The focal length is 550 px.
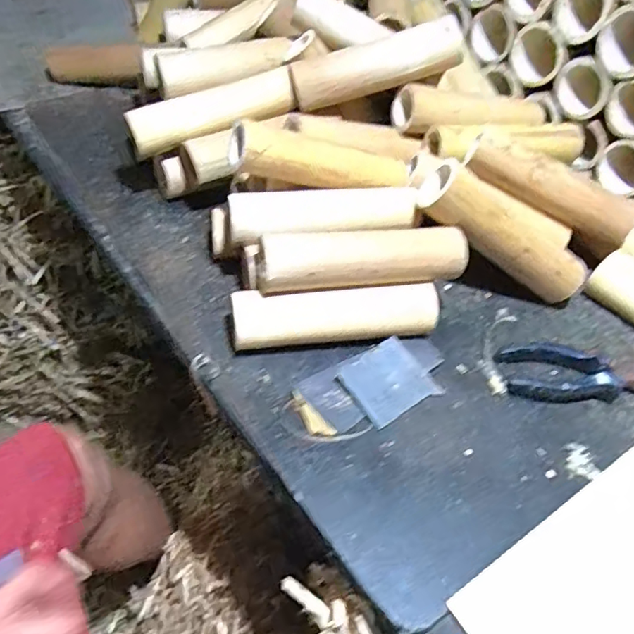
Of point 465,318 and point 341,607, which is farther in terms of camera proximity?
point 465,318

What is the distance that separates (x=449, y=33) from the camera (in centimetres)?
56.5

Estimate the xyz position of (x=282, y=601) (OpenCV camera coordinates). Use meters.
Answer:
(-0.041, 0.334, 0.646)

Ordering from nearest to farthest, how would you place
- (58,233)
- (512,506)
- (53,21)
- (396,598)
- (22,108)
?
(396,598), (512,506), (22,108), (58,233), (53,21)

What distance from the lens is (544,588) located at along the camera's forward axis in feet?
1.218

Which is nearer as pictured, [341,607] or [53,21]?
[341,607]

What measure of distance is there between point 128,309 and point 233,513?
1.351 ft

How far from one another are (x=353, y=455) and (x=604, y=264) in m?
0.338

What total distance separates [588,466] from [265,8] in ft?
2.193

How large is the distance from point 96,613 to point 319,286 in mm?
687

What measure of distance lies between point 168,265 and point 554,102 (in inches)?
19.03

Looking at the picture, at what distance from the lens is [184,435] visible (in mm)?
995

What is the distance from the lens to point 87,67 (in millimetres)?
796

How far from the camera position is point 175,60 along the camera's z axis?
0.610m

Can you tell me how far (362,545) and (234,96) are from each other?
1.516 ft

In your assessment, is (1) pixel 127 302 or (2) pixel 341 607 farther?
(1) pixel 127 302

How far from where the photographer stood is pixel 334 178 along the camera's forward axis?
51.9cm

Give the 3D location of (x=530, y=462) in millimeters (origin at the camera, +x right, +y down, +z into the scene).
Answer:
(171, 117, 436)

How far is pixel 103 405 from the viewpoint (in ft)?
3.074

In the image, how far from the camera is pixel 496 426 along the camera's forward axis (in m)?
0.456

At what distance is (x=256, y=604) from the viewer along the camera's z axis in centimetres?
65.0

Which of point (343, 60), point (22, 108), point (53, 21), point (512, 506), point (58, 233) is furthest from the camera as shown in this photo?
point (53, 21)

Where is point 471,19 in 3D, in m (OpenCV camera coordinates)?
(0.199, -0.383, 0.700)
